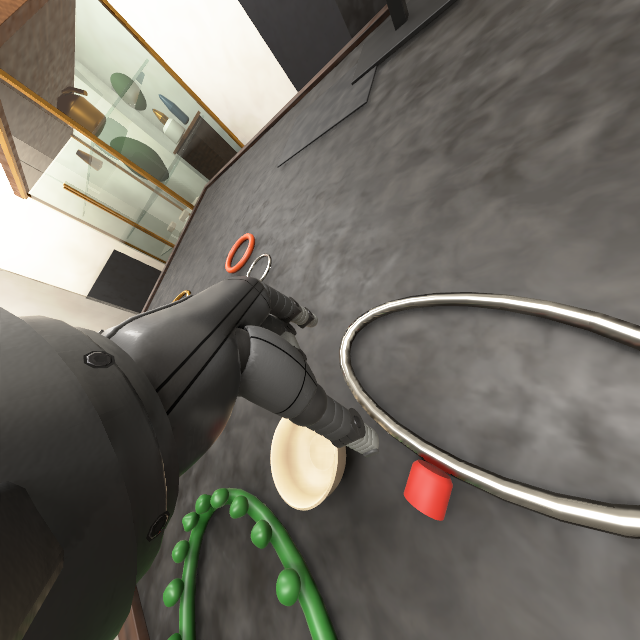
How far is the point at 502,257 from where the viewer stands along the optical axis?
0.236 metres

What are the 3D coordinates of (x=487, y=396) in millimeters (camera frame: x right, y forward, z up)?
(150, 202, -69)

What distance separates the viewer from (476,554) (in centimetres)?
17.2

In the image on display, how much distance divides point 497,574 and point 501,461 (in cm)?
7.4

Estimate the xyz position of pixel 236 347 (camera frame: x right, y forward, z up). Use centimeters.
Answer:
(-2.6, 7.0, -0.8)

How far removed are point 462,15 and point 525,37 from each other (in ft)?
0.719

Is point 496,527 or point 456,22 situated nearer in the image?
point 496,527

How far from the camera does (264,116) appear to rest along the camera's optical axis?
279.7 cm

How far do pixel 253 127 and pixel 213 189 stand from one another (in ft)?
7.647

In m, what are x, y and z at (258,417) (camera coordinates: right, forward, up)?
(-0.104, 0.380, -0.164)

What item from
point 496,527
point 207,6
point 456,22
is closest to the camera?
point 496,527

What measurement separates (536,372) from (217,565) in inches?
18.34

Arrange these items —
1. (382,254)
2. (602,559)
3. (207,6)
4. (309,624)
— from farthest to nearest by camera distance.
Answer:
(207,6) → (382,254) → (309,624) → (602,559)

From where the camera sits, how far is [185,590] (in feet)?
1.043

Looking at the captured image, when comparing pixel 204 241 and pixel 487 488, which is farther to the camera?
pixel 204 241

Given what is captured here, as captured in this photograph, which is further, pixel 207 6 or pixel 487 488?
pixel 207 6

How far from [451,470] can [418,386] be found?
3.00 inches

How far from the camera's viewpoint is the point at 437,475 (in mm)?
182

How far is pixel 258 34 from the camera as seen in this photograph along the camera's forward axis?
212.5cm

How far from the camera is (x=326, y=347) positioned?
1.125ft

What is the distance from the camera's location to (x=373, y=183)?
1.372 ft

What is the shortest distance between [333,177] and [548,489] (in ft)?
1.935

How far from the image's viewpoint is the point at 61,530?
0.082 feet
